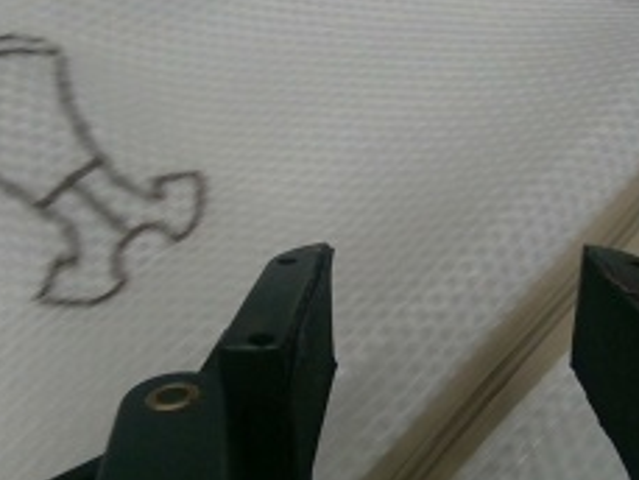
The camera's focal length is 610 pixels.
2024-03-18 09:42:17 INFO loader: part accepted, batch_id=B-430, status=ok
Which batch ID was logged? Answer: The logged batch ID is B-430.
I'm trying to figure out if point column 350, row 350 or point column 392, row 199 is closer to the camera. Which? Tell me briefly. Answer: Point column 350, row 350 is nearer.
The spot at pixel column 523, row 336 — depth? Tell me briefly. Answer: Somewhere near 142 mm.
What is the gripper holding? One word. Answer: Nothing
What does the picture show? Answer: Two dark gripper fingers are seen over a white textured surface with a dark outline drawing at the left and a tan strip running diagonally at the right.
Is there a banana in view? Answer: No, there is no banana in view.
